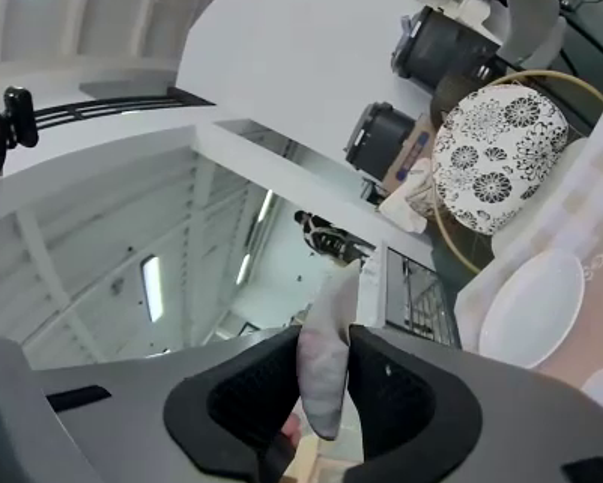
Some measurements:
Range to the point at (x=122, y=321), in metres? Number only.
2.417
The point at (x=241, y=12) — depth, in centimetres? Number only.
186.3
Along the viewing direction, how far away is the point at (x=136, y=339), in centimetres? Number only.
282.5
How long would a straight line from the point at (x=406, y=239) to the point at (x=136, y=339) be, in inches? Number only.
144.7
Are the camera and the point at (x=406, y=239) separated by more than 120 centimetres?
Yes
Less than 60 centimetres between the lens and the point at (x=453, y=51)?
No
